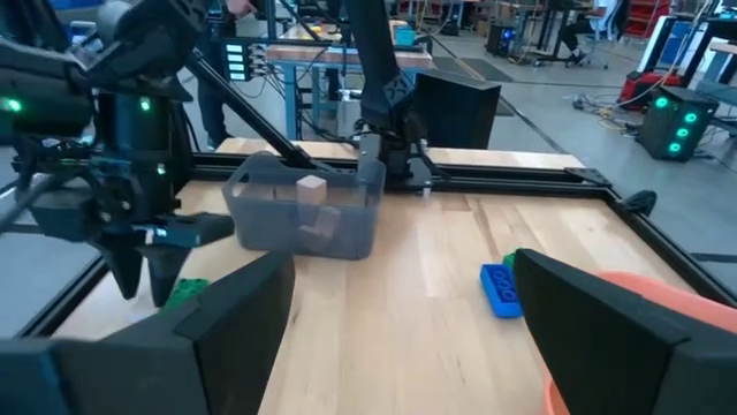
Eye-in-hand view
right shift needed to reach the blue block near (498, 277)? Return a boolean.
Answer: True
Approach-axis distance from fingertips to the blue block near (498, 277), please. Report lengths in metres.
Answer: 0.271
